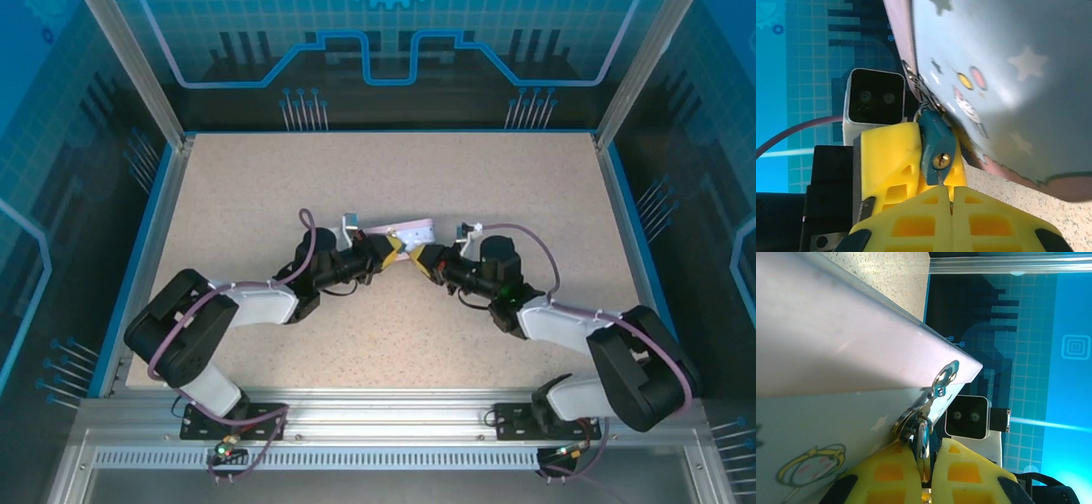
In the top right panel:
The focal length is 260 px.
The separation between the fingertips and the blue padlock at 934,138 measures 0.03 metres.
